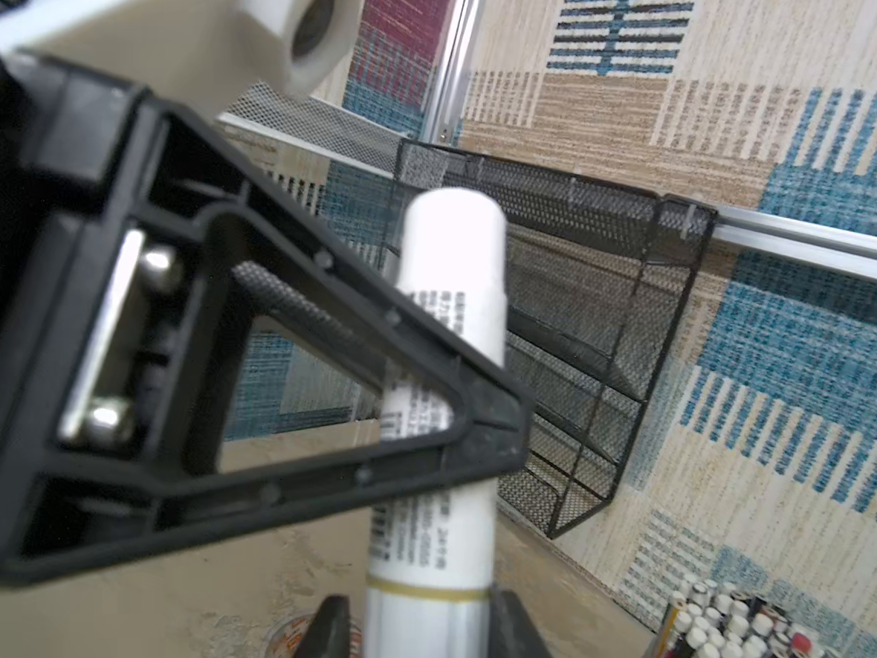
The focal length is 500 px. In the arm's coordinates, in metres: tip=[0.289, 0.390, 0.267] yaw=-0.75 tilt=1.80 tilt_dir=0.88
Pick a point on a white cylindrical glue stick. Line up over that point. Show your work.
White cylindrical glue stick: pixel (434, 534)
Where the gripper would land: (413, 627)
Error right in the image ≈ -0.001 m
Error up in the image ≈ 0.000 m
Image right, in the arm's axes = (cos(yaw), sin(yaw)) = (cos(-0.75), sin(-0.75)) = (0.732, -0.682)
Image up, in the arm's axes = (-sin(yaw), cos(yaw)) = (0.682, 0.732)
Move = error right × image right + error up × image up = -0.001 × (0.732, -0.682) + 0.000 × (0.682, 0.732) = (-0.001, 0.001) m
New position = tip + move = (0.289, 0.390) + (-0.001, 0.001) = (0.288, 0.391) m
Length of the move = √((-0.001)² + 0.001²) = 0.001 m
Lined up already (within 0.02 m)? 0.001 < 0.02, so yes
